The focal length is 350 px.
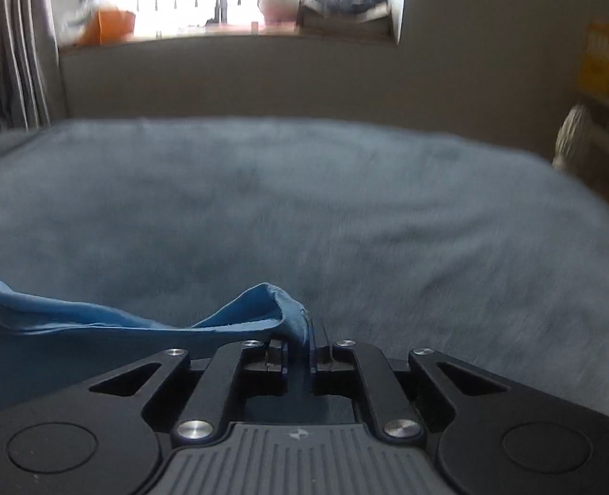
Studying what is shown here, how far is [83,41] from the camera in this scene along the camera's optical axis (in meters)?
1.093

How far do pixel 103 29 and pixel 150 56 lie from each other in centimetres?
30.2

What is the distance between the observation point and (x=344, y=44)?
1052 mm

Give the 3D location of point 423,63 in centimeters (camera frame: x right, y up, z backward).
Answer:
(40.6, 62.3, -104.7)

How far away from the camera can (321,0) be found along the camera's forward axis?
3.718ft

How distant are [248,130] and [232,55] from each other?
76.1cm

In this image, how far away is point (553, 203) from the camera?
1.388ft

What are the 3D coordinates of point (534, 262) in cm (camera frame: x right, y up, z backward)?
(23.5, -1.7, -30.8)

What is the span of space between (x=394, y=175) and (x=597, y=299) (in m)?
0.289

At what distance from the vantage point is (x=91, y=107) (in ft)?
3.951

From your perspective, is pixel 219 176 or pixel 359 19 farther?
pixel 359 19

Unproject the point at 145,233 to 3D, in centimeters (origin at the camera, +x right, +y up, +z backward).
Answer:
(-15.0, 1.2, -31.3)

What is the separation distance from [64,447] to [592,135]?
0.881 m

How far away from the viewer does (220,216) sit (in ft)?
1.122

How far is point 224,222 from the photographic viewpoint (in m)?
0.334

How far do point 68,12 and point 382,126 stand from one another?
1.557 meters

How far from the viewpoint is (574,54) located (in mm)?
879

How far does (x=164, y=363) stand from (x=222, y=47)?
1.276m

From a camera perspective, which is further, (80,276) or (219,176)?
(219,176)

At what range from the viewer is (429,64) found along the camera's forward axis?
1044mm

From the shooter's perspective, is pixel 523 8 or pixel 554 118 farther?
pixel 554 118

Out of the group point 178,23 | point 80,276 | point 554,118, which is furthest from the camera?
point 178,23

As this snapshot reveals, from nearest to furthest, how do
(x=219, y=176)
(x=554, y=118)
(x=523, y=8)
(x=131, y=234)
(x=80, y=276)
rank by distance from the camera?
1. (x=80, y=276)
2. (x=131, y=234)
3. (x=219, y=176)
4. (x=523, y=8)
5. (x=554, y=118)
